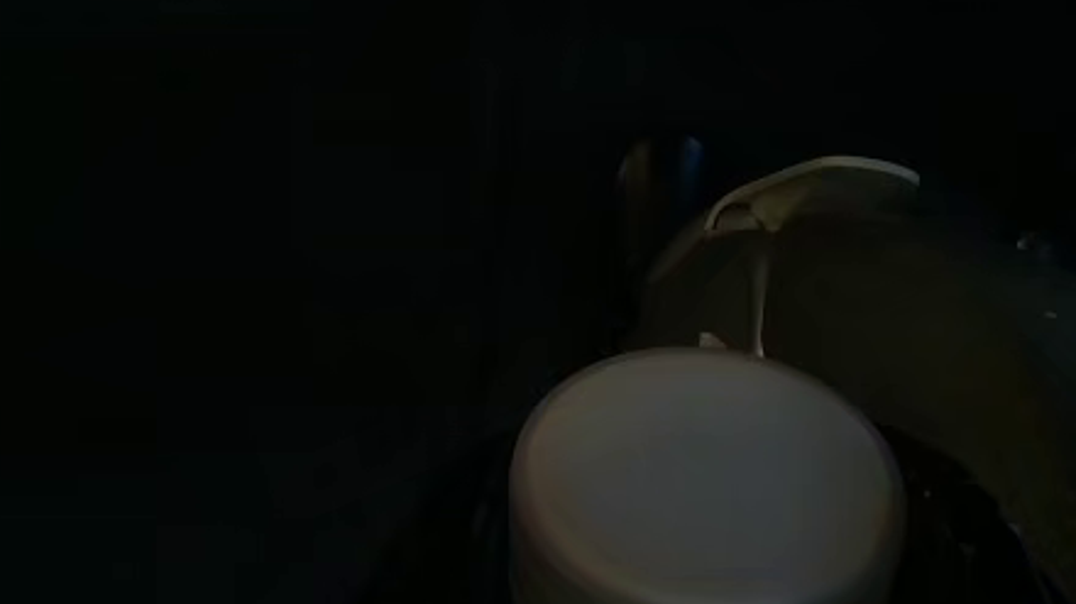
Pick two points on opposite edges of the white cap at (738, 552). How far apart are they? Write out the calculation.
Physical span ≈ 3.3 cm
Endpoints: (514, 552), (896, 552)
Span in pixels = 896 − 514 = 382 px
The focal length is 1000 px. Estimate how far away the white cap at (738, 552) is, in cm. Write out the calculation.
Depth = focal length × physical span ÷ span in pixels = 1000 × 3.3 ÷ 382 = 8.6 cm
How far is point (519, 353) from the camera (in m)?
0.536
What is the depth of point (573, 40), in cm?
51.8
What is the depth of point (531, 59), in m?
0.517
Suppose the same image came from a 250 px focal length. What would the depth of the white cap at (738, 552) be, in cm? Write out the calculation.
Depth = focal length × physical span ÷ span in pixels = 250 × 3.3 ÷ 382 = 2.2 cm
